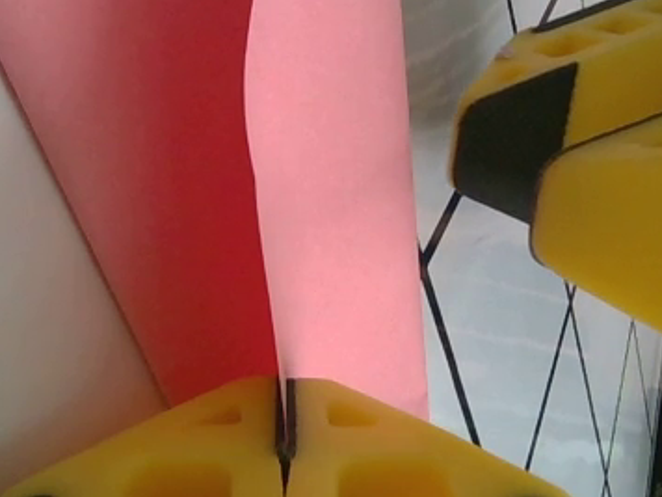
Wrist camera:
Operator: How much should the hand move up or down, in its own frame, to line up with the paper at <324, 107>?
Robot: up by 3 centimeters
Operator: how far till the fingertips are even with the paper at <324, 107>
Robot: 2 centimeters
